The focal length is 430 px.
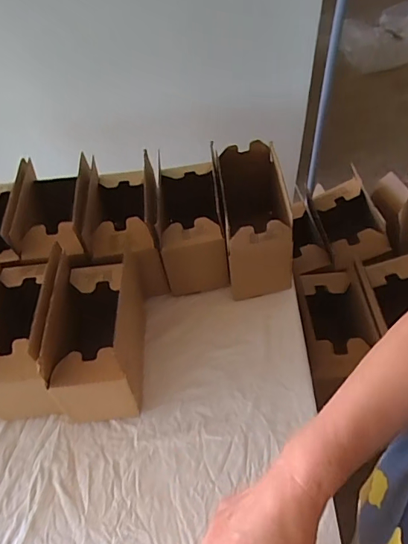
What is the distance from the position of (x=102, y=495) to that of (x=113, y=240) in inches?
14.74

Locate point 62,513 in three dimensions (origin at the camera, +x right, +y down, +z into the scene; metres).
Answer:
(-0.191, 0.327, 0.589)

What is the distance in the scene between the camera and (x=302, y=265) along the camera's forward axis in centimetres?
93.0

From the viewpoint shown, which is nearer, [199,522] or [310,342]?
[199,522]

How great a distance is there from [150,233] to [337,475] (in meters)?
0.447

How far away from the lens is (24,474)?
62.4 cm

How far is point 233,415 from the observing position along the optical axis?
65.2 cm

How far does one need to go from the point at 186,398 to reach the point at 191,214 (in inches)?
13.25

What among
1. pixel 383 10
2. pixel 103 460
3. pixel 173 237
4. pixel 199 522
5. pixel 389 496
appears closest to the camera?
pixel 389 496

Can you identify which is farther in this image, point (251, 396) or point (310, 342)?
point (310, 342)

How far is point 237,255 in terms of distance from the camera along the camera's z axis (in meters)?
0.676

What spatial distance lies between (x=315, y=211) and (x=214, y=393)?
0.555 meters

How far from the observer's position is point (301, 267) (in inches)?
36.58

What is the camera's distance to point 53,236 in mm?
707

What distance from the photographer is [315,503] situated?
1.046 ft

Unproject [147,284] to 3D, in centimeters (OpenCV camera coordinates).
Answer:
(-9.7, 2.1, 74.7)

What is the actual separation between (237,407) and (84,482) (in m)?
0.241

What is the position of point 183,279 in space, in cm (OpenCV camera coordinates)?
(-3.6, 1.4, 76.9)

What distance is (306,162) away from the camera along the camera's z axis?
1059 millimetres

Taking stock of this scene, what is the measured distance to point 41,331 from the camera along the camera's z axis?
1.777ft

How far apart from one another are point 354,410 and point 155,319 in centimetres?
48.0

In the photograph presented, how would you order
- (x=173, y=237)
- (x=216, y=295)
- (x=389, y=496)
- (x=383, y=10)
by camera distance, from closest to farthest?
(x=389, y=496), (x=173, y=237), (x=216, y=295), (x=383, y=10)
